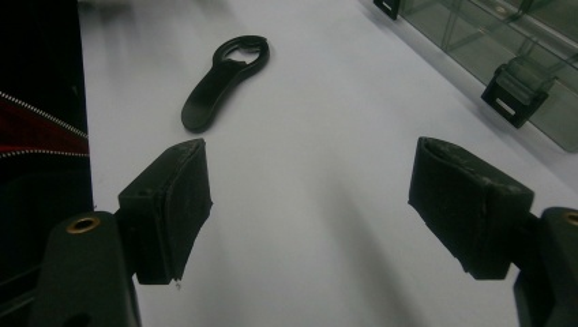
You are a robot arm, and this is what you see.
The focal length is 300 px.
[request] What depth does the camera see the spot at (404, 194) at? Use cm. Reply in plain English.
[reply] Maybe 15.6 cm.
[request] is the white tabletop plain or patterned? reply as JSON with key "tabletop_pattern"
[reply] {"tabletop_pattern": "plain"}
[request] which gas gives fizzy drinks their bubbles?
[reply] Carbon dioxide
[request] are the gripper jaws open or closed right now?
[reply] The gripper jaws are open, with a wide gap between them.
[request] What is the distance between the camera and the spot at (190, 232)? Use cm. Reply in plain English.
[reply] Approximately 8.2 cm.
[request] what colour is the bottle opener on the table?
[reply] The bottle opener is black.
